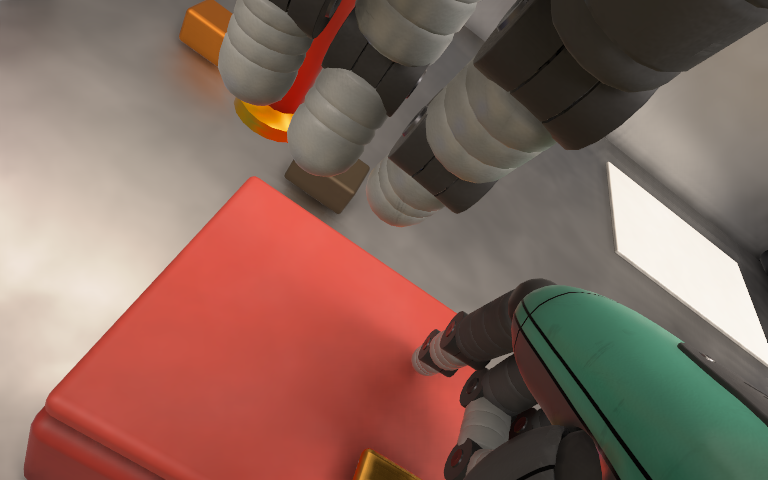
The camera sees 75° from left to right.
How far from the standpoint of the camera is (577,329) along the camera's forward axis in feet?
0.354

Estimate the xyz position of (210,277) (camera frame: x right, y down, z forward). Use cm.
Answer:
(-7.0, 1.5, 20.1)

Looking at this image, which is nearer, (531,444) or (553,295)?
(531,444)

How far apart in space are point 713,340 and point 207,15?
24.81 inches

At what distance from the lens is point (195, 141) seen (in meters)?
0.342

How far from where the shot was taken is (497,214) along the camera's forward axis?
0.495 m

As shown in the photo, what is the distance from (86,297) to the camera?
0.807 feet

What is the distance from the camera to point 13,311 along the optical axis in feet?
0.742

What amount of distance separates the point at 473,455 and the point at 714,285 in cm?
66.6

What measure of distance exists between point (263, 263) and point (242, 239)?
0.014m

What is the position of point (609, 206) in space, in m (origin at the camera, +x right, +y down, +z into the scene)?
(0.294, -0.044, 0.654)

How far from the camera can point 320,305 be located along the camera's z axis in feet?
0.727

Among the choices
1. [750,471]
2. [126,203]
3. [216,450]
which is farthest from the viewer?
[126,203]

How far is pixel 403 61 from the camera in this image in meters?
0.078

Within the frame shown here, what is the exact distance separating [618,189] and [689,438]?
2.235ft

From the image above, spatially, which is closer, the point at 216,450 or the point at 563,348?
the point at 563,348

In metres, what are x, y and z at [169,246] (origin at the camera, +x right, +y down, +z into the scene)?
(-0.122, 0.004, 0.286)

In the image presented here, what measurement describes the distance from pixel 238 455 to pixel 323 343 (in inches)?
2.23

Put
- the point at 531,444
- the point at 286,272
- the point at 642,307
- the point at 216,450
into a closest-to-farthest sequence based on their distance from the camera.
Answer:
the point at 531,444, the point at 216,450, the point at 286,272, the point at 642,307

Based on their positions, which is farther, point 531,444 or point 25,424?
point 25,424

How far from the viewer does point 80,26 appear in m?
0.347

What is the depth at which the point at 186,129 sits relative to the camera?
0.344m
